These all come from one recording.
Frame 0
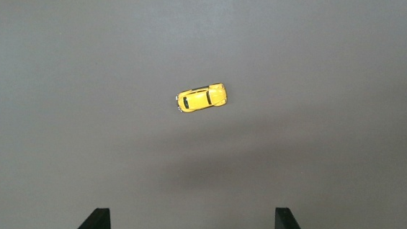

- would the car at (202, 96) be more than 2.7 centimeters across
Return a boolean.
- true
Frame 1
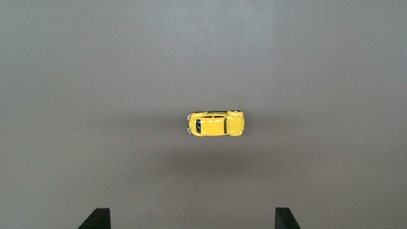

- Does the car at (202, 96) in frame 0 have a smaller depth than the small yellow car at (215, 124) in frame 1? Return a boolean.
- false
